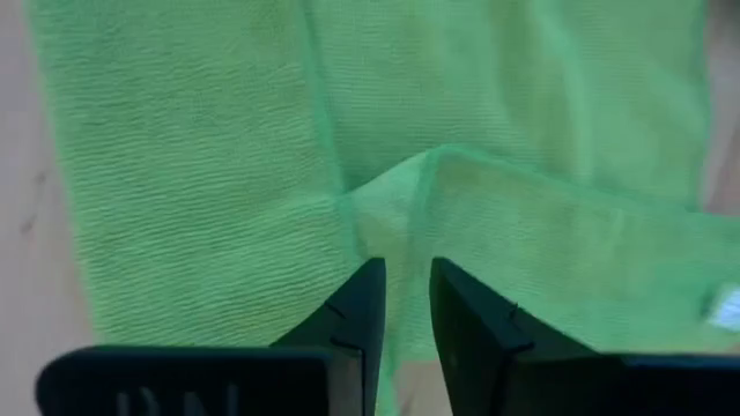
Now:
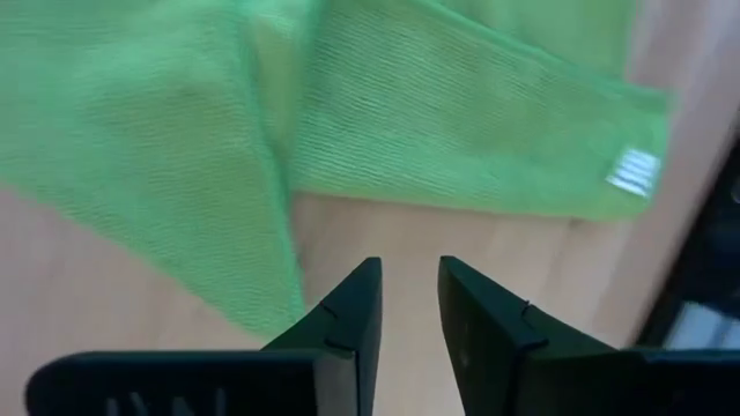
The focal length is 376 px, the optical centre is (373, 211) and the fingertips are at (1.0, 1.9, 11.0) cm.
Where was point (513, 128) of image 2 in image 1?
[600, 272]
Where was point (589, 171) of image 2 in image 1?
[682, 307]
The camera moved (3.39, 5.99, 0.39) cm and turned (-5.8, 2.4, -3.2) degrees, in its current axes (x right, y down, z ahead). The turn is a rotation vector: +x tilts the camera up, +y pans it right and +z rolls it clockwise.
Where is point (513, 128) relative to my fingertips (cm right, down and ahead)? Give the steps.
Match in image 1: (600, 272)
Lens distortion: small
With the camera's turn undone = (600, 272) rotated by (5.8, -2.4, 3.2) degrees = (574, 244)
Parallax in y = 244 - 128 = 116 px
Pixels from centre = 244 - 211 = 33 px
Depth = (focal length · move down - pixels from centre · move ahead) / parallax = (376 · 5.99 - 33 · 0.39) / 116 = (2252.24 - 12.87) / 116 = 2239.37 / 116 = 19.3 cm
Right of the camera = (x - centre x) · depth / focal length = (513 - 373) · 19.3 / 376 = 7.2 cm
Down from the camera = (y - centre y) · depth / focal length = (128 - 211) · 19.3 / 376 = -4.3 cm
Offset = (right, down, depth) - fingertips = (7.2, -4.3, 19.3) - (1.0, 1.9, 11.0) = (6.2, -6.2, 8.3) cm
Is that point where the fingertips would close? no
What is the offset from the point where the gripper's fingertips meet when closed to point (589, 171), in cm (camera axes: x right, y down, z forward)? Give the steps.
Match in image 1: (682, 307)
Lens distortion: small
With the camera's turn undone = (682, 307) rotated by (5.8, -2.4, 3.2) degrees = (646, 281)
Parallax in y = 281 - 171 = 110 px
Pixels from centre = 281 - 211 = 70 px
Depth = (focal length · move down - pixels from centre · move ahead) / parallax = (376 · 5.99 - 70 · 0.39) / 110 = (2252.24 - 27.3) / 110 = 2224.94 / 110 = 20.2 cm
Right of the camera = (x - centre x) · depth / focal length = (589 - 373) · 20.2 / 376 = 11.6 cm
Down from the camera = (y - centre y) · depth / focal length = (171 - 211) · 20.2 / 376 = -2.1 cm
Offset = (right, down, depth) - fingertips = (11.6, -2.1, 20.2) - (1.0, 1.9, 11.0) = (10.6, -4.0, 9.2) cm
Is that point where the fingertips would close? no
